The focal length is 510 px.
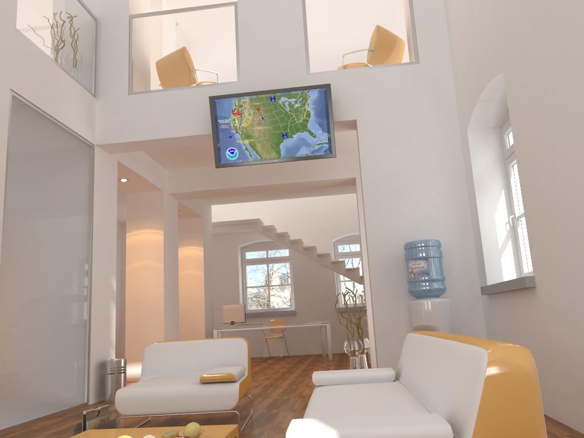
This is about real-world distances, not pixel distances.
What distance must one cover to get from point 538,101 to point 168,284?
20.8 feet

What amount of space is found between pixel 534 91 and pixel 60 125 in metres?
4.57

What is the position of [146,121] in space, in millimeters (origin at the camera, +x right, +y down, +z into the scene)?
(-1749, -1172, 6096)

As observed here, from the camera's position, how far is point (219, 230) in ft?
38.3

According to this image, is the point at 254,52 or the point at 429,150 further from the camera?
the point at 254,52

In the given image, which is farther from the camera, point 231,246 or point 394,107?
point 231,246

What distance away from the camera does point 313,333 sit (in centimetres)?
1165

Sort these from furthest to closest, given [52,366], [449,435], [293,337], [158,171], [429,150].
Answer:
[293,337] → [158,171] → [429,150] → [52,366] → [449,435]

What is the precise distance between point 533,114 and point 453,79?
2.44m

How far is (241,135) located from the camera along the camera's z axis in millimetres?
5761

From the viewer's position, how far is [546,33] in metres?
3.16

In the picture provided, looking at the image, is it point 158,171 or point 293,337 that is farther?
point 293,337

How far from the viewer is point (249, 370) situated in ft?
14.2

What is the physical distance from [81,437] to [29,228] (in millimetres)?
2402

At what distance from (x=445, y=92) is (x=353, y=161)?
266 centimetres

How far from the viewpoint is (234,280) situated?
12101 millimetres

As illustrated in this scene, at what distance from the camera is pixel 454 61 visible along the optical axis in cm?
560

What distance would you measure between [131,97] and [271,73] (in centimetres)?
175

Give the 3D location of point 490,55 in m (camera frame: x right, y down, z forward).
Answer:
(1.69, -1.39, 4.31)

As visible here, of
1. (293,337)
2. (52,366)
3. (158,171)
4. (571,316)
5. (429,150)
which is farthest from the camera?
(293,337)

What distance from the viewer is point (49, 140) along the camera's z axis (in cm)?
521

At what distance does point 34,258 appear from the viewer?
4.80 metres

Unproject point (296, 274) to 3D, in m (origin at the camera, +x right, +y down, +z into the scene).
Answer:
(0.11, 1.31, 11.95)
